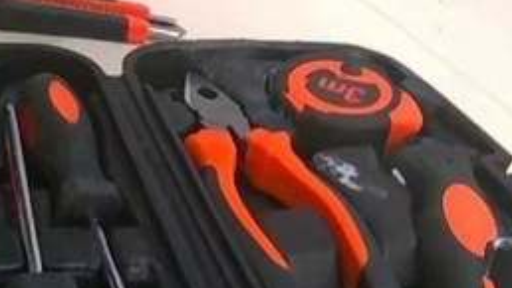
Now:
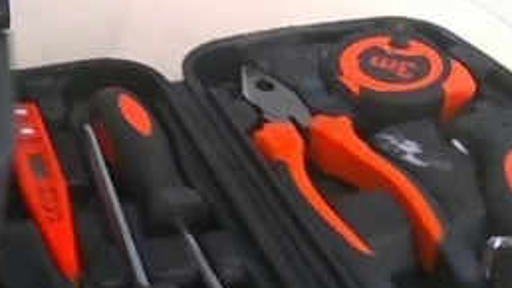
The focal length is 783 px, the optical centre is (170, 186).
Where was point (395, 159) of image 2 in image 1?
[331, 181]
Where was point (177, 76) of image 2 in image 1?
[116, 70]
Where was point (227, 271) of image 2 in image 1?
[132, 269]
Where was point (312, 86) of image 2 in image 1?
[256, 99]
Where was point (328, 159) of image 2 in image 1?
[260, 173]
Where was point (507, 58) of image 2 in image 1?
[457, 99]
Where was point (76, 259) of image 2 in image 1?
out of view
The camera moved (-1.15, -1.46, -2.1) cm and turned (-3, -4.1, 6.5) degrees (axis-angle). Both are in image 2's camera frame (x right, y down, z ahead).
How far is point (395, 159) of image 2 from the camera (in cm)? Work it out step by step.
Match in image 1: (331, 181)
Lens distortion: small
With the camera's turn undone = (331, 181) rotated by (3, 4.1, -6.5) degrees = (387, 118)
Disparity in y = 118 − 159 = -41 px
Pixels from centre = 118 − 186 = -68 px
Depth = (focal length × move down − pixels from centre × move ahead) ÷ disparity = (783 × (-1.46) − (-68) × (-2.1)) ÷ (-41) = (-1143.18 − 142.8) ÷ (-41) = -1285.98 ÷ (-41) = 31.4 cm
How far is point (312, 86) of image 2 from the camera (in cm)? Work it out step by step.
Match in image 1: (256, 99)
Lens distortion: small
With the camera's turn undone = (256, 99) rotated by (3, 4.1, -6.5) degrees = (301, 44)
Disparity in y = 44 − 86 = -42 px
Pixels from centre = 44 − 186 = -142 px
Depth = (focal length × move down − pixels from centre × move ahead) ÷ disparity = (783 × (-1.46) − (-142) × (-2.1)) ÷ (-42) = (-1143.18 − 298.2) ÷ (-42) = -1441.38 ÷ (-42) = 34.3 cm
